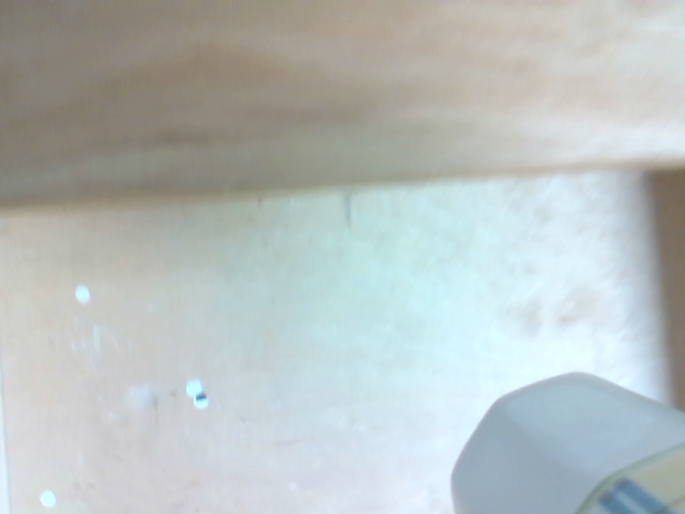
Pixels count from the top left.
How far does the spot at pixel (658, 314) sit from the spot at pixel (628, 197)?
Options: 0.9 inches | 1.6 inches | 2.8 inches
2.8 inches

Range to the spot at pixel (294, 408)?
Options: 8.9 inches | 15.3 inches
15.3 inches

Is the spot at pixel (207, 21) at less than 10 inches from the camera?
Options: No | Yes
Yes

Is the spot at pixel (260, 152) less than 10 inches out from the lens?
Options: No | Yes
Yes

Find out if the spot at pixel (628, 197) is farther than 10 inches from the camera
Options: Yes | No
Yes

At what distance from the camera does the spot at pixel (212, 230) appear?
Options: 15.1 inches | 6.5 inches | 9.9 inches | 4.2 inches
15.1 inches

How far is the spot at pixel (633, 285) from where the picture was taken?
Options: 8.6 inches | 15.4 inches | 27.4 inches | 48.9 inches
15.4 inches

